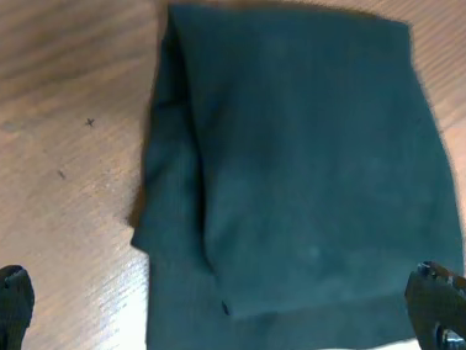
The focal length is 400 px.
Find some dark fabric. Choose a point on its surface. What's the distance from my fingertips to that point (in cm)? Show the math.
Where the fingertips would meet: pixel (217, 285), depth: about 9.5 cm
Dark fabric: pixel (298, 212), depth: about 24.6 cm
Forward = object depth - fingertip depth = 24.6 - 9.5 = 15.1 cm
Right of the fingertips: about 4.8 cm
Down from the fingertips: about 0.9 cm
Distance = sqrt(forward^2 + right^2 + down^2) = sqrt(15.1^2 + 4.8^2 + 0.9^2) = 15.9 cm
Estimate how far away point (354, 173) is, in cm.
26.1
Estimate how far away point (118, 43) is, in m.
0.275
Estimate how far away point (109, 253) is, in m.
0.260
